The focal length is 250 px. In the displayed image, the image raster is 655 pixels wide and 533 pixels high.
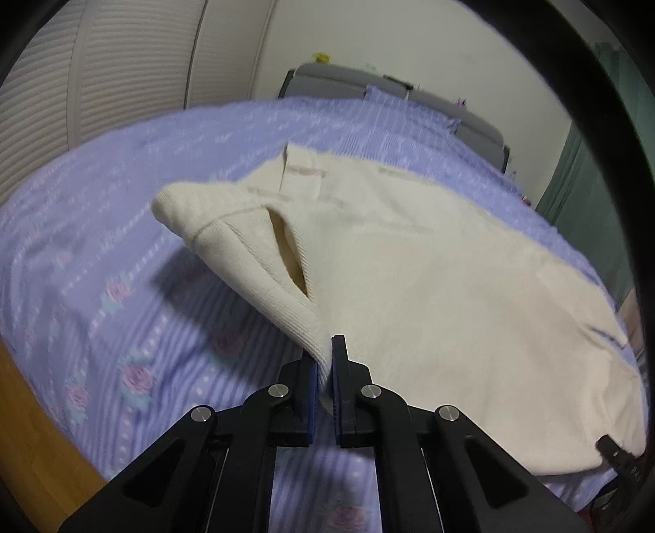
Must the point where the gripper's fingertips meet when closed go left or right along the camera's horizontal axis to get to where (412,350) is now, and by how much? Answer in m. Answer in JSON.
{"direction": "right", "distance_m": 0.054}

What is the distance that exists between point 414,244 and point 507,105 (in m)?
2.387

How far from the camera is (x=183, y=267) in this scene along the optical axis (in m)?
0.174

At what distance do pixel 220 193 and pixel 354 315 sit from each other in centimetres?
11.7

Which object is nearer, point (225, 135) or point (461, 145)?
point (225, 135)

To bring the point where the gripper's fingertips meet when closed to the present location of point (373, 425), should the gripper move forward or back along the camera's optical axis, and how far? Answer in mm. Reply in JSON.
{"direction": "back", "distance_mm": 67}

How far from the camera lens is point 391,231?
21.9 centimetres

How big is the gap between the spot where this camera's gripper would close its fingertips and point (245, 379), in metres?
0.053

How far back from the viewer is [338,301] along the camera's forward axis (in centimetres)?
15.3

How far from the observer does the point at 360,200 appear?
0.851ft

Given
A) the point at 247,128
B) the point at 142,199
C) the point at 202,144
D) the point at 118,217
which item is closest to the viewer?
the point at 118,217

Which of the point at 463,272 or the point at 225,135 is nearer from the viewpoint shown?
the point at 463,272

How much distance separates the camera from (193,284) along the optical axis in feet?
0.549

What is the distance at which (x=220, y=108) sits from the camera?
24.83 inches

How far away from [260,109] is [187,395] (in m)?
0.865

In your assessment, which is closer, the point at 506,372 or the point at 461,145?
the point at 506,372

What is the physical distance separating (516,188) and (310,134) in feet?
4.978

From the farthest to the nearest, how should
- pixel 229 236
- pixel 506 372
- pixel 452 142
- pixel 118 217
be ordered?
pixel 452 142
pixel 118 217
pixel 506 372
pixel 229 236

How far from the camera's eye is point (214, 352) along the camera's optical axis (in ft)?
0.461

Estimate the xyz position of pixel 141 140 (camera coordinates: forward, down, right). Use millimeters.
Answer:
(345, -274, -365)

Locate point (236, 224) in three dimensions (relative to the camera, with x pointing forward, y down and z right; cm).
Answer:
(13.1, -3.0, -4.9)

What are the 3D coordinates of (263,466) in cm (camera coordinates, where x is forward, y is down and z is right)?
(4.6, 4.5, -1.5)

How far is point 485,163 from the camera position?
4.149ft

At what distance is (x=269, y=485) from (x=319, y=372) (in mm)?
52

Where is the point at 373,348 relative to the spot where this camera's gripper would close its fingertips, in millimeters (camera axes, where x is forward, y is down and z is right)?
(9, 6, 29)

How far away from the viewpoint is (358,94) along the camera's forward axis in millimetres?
1450

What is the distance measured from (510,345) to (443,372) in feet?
0.265
